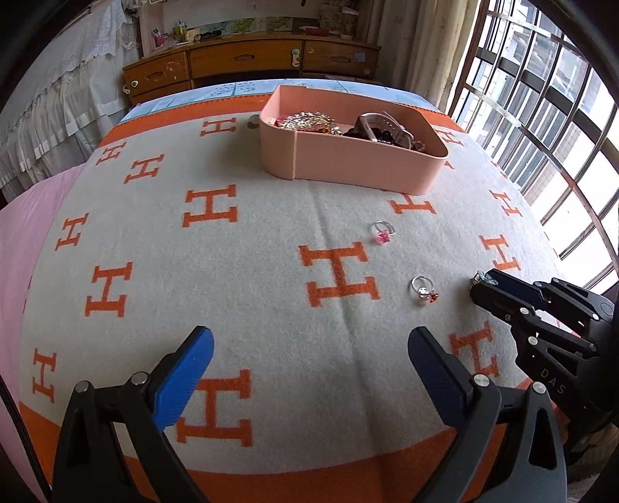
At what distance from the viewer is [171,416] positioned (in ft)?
0.20

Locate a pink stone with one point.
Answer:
[383,235]

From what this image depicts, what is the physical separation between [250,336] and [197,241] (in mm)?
80

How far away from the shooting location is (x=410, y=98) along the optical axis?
39.5 centimetres

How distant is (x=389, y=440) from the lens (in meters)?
0.10

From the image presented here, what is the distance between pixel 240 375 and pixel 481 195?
30.5cm

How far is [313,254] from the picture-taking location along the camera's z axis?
0.525 feet

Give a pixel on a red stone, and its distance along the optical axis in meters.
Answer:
(433, 297), 0.143 meters

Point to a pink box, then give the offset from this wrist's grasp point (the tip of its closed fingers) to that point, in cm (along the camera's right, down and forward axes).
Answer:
(367, 166), offset (5.0, -11.4, 5.1)

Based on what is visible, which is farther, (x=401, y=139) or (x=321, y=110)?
(x=321, y=110)

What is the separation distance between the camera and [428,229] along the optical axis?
0.18 metres

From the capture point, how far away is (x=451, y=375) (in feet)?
0.22

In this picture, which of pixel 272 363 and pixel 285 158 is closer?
pixel 272 363

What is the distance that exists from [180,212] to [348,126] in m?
0.22

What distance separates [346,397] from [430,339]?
0.186 ft

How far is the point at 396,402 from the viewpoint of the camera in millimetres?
112

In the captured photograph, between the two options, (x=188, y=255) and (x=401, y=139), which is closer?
(x=188, y=255)

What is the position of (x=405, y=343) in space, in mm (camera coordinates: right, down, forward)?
(60, 50, 131)

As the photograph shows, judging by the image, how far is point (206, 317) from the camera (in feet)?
0.43

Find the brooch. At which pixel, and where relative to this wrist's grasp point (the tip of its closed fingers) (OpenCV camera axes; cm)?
(480, 275), offset (13.5, -2.5, 2.0)

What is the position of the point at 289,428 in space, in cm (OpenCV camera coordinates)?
(-1.0, 8.7, 10.3)
